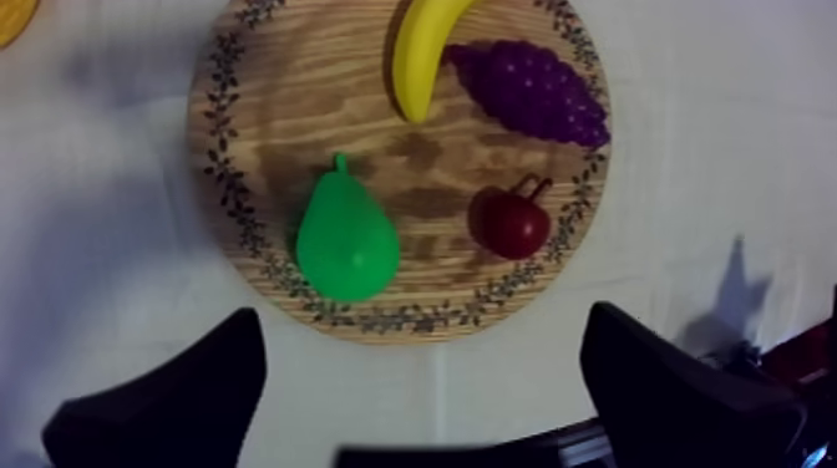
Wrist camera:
[INFO] the round wooden board at pixel 289,101 → the pear at pixel 346,240 length: 11.0 centimetres
[INFO] the pear est. width: 6.8 centimetres
[INFO] depth of the round wooden board: 32.4 centimetres
[INFO] the pear depth (from camera): 30.4 centimetres
